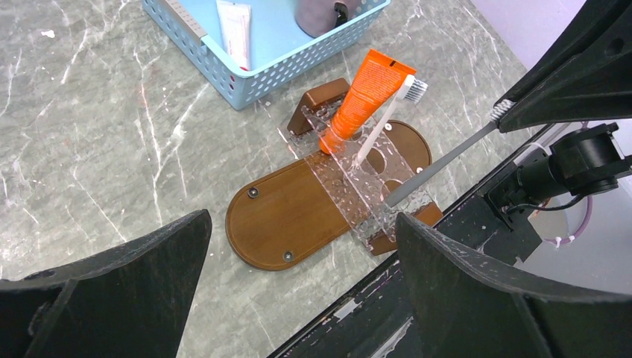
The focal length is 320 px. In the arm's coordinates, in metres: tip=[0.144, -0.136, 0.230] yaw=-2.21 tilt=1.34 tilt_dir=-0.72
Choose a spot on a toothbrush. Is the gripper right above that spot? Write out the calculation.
Toothbrush: pixel (411, 91)
Spot straight below the gripper: (235, 281)
Error right in the image ≈ 0.088 m
Error up in the image ≈ 0.115 m
Image right, in the arm's axes = (cos(yaw), sin(yaw)) = (cos(-2.21), sin(-2.21)) = (-0.597, -0.803)
Image up, in the arm's axes = (-sin(yaw), cos(yaw)) = (0.803, -0.597)
Move = error right × image right + error up × image up = 0.088 × (-0.597, -0.803) + 0.115 × (0.803, -0.597) = (0.040, -0.139) m
Goal = tip + move = (0.144, -0.136) + (0.040, -0.139) = (0.184, -0.275) m
Distance to move = √(0.040² + (-0.139)²) = 0.145 m
Lined up (within 0.02 m)? 0.145 ≥ 0.02, so no
